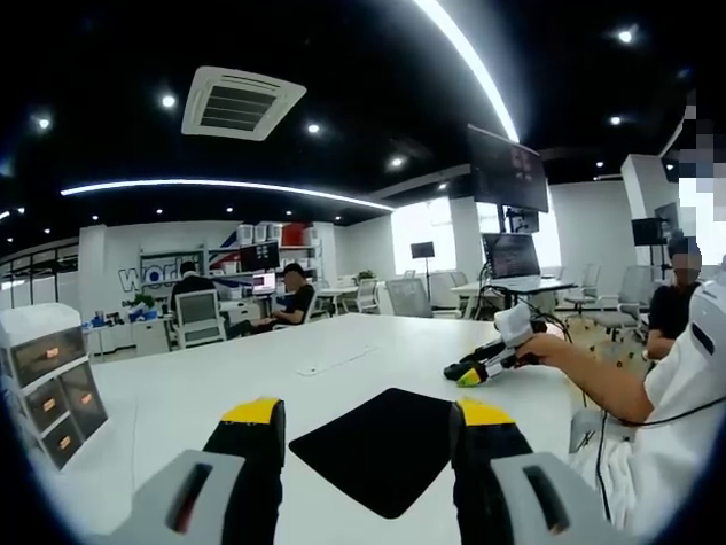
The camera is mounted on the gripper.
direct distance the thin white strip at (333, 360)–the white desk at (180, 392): 1.5 feet
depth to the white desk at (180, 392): 1.3 feet
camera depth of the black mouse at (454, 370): 1.5 feet
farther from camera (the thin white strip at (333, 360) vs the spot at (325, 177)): The spot at (325, 177)
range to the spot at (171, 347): 6.4 feet
